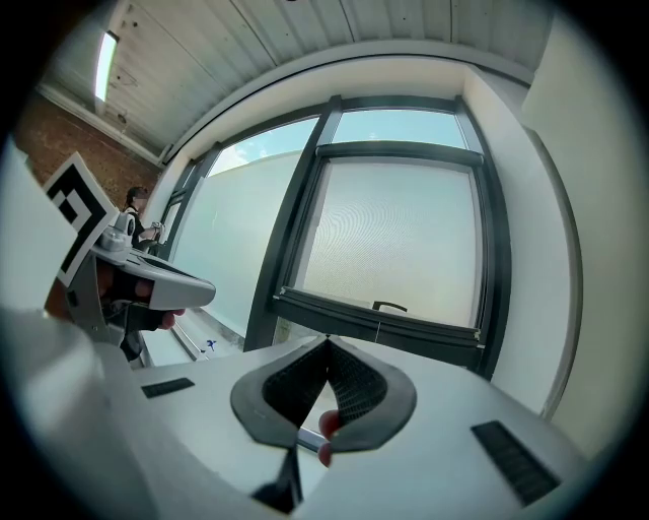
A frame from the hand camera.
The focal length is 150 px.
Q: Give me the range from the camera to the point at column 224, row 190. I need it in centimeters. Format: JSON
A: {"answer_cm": 115.3}
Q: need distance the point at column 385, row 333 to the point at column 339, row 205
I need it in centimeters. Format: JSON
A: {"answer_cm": 59.6}
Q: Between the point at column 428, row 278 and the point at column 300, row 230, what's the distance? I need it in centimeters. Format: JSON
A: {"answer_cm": 58.3}
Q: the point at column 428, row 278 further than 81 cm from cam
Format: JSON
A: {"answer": false}
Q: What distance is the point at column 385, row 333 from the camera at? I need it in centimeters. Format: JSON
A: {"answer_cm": 47.9}
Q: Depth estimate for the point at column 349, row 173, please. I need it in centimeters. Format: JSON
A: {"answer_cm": 75.7}
